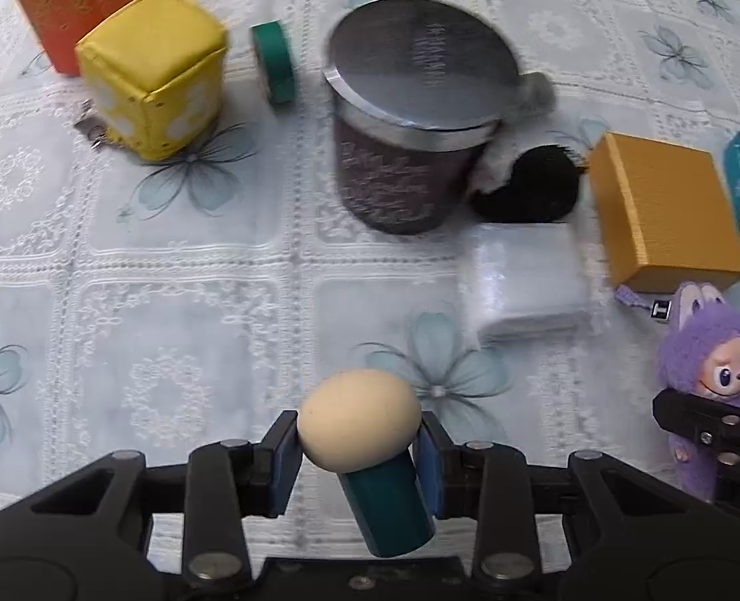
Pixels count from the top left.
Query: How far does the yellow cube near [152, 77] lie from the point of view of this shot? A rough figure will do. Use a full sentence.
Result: The yellow cube near [152, 77] has a depth from the camera of 17 cm.
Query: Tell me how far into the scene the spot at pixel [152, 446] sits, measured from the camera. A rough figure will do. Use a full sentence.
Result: The spot at pixel [152, 446] lies at roughly 18 cm from the camera.
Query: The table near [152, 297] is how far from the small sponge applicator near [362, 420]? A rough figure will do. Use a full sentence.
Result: Measured in 3D, the distance from the small sponge applicator near [362, 420] to the table near [152, 297] is 15 cm.
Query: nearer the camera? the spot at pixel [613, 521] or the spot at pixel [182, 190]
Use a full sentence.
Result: Between the spot at pixel [613, 521] and the spot at pixel [182, 190], the one that comes first in depth is the spot at pixel [613, 521].
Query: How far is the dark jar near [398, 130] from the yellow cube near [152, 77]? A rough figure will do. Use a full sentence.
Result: The yellow cube near [152, 77] lies at a distance from the dark jar near [398, 130] of about 13 cm.
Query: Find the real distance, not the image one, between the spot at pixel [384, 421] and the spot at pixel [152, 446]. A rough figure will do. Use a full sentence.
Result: The spot at pixel [384, 421] and the spot at pixel [152, 446] sit about 13 cm from each other.
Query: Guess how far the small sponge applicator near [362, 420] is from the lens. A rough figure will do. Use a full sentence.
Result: The camera depth at the small sponge applicator near [362, 420] is 11 cm.
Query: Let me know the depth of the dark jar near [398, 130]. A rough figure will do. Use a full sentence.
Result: The camera is separated from the dark jar near [398, 130] by 14 cm.
